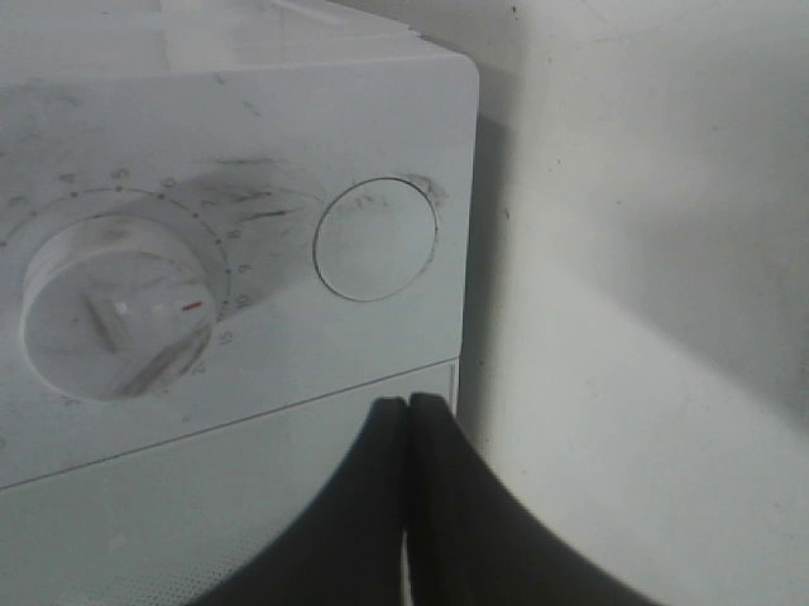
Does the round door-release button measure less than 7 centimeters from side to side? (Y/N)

Y

